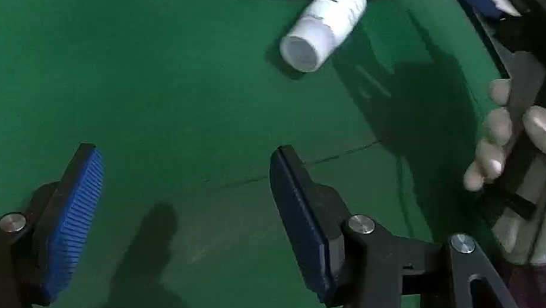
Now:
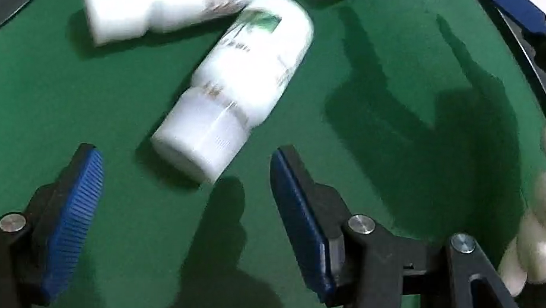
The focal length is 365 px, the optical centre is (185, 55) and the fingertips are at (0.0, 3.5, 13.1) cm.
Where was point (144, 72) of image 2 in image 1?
[268, 12]
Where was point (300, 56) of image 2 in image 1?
[357, 19]
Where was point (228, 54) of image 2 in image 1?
[327, 2]
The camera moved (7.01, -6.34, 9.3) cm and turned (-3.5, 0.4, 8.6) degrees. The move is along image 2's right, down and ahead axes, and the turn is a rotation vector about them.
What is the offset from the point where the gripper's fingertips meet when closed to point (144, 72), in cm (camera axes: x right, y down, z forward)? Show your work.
In image 1: (268, 12)
Lens distortion: small
With the camera's turn undone = (268, 12) rotated by (3.5, -0.4, -8.6) degrees = (257, -23)
Shift in x = 257 − 144 = 113 px
Pixels from centre = 257 − 185 = 72 px
Depth = (focal length × move right − pixels from centre × move ahead) ÷ shift = (365 × 7.01 − 72 × 9.3) ÷ 113 = (2558.65 − 669.6) ÷ 113 = 1889.05 ÷ 113 = 16.7 cm
Right of the camera = (x − centre x) × depth ÷ focal length = (144 − 185) × 16.7 ÷ 365 = -1.9 cm
Down from the camera = (y − centre y) × depth ÷ focal length = (72 − 55) × 16.7 ÷ 365 = 0.8 cm
From the fingertips = (right, down, depth) − fingertips = (-1.9, 0.8, 16.7) − (0.0, 3.5, 13.1) = (-1.9, -2.7, 3.6) cm
Would closing now pinch that exact spot? no
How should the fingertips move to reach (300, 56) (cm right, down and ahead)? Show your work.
In image 1: (357, 19)
Lens distortion: too large to triangulate
Estimated depth ≈ 15.0 cm
Right of the camera ≈ 4.9 cm
Down from the camera ≈ 0.0 cm
From the fingertips = (right, down, depth) − fingertips = (4.9, 0.0, 15.0) − (0.0, 3.5, 13.1) = (4.9, -3.5, 1.9) cm
Would closing now pinch that exact spot? no
